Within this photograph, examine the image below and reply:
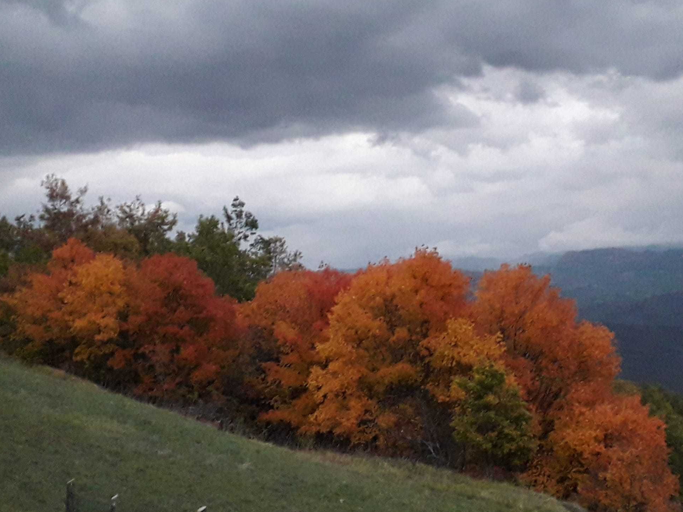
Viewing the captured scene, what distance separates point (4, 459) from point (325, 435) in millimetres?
30812

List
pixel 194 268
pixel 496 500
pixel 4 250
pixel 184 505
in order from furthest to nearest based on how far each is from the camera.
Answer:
pixel 4 250, pixel 194 268, pixel 496 500, pixel 184 505

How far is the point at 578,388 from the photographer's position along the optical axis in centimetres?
4151

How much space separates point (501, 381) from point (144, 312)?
23.9m

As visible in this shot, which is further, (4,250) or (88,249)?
(4,250)

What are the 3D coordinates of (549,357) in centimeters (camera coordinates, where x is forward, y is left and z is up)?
(4246, -1263, -617)

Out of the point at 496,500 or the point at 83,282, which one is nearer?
the point at 496,500

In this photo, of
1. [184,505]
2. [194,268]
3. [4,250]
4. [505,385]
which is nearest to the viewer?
[184,505]

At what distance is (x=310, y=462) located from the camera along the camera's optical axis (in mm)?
28744

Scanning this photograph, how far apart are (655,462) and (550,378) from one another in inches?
282

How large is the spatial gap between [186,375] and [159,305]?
5.15m

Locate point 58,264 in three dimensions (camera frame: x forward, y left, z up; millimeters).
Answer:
(52812, 21588, -691)

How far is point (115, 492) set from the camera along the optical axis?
700 inches

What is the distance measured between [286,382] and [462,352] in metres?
13.8

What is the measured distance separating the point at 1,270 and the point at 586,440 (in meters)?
52.7

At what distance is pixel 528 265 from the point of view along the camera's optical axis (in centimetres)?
4519

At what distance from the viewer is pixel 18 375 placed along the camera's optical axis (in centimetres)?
3483

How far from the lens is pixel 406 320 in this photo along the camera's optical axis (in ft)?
136

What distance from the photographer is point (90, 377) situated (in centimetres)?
4977

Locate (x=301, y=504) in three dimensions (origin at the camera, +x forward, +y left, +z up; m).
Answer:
(20.88, 1.21, -7.44)

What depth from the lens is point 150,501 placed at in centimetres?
1779

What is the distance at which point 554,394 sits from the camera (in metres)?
42.7

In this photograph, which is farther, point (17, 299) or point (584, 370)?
point (17, 299)
